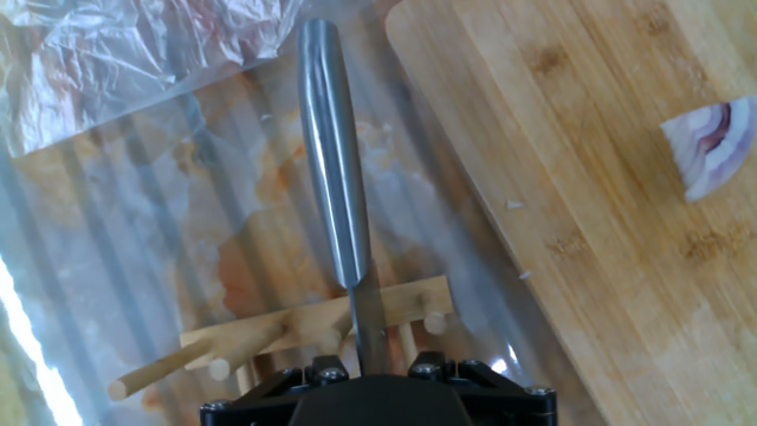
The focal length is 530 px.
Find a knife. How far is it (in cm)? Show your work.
Pixel: (329, 131)
Edge pixels: (317, 201), (364, 193)
Span in the image = √((364 − 317)² + (201 − 193)²) = 48 px
True span ≈ 2.0 cm
Depth = focal length × true span / span in the image = 530 × 2.0 / 48 = 22.1 cm
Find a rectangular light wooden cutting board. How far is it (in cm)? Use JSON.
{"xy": [552, 78], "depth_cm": 29.6}
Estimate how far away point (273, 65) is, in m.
0.320
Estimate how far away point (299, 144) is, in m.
0.320
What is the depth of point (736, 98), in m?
0.290
